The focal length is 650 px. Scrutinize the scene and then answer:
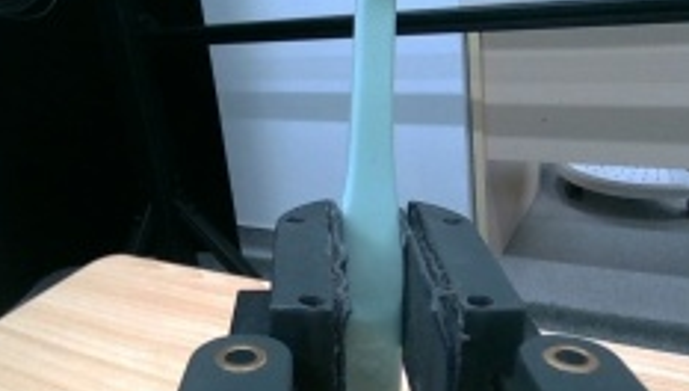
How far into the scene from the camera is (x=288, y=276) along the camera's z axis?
0.275ft

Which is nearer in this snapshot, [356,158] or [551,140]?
[356,158]

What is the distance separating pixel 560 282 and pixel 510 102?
1.489 feet

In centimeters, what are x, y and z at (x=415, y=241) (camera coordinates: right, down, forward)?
(1.1, 0.7, 10.1)

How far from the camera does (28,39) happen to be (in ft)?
4.575

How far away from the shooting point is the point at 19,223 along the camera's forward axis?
1.411 m

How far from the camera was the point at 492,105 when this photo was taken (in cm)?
146.9

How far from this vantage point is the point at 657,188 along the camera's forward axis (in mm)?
1803

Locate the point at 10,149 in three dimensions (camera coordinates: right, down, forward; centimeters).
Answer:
(-73.5, -10.0, 138.0)

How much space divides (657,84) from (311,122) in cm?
80.8

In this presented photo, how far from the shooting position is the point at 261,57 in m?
1.689

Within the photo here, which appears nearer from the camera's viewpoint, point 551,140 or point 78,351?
point 78,351

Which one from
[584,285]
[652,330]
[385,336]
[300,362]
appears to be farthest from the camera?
[584,285]

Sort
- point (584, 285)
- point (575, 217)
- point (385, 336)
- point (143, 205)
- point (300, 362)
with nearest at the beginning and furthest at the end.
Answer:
point (300, 362)
point (385, 336)
point (584, 285)
point (143, 205)
point (575, 217)

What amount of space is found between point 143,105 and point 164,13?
223 millimetres

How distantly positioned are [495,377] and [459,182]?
149.2 centimetres

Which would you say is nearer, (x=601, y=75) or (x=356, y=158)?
(x=356, y=158)

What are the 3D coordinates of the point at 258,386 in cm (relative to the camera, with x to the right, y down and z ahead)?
(-0.9, 2.0, 6.6)

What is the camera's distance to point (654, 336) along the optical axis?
4.346ft

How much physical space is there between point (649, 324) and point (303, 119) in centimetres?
94.5

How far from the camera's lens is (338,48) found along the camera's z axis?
5.206 feet

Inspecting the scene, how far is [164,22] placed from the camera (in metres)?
1.501

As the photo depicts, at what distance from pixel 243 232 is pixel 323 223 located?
6.008 feet
